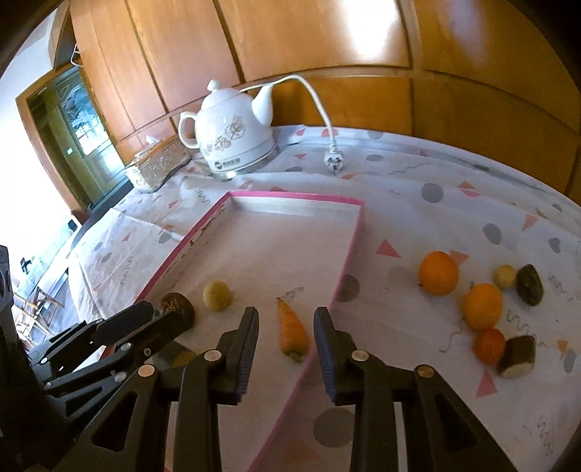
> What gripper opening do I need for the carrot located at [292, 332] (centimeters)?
1.9 centimeters.
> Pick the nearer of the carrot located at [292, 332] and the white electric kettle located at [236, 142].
The carrot.
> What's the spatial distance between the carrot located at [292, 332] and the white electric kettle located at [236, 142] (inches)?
13.3 inches.
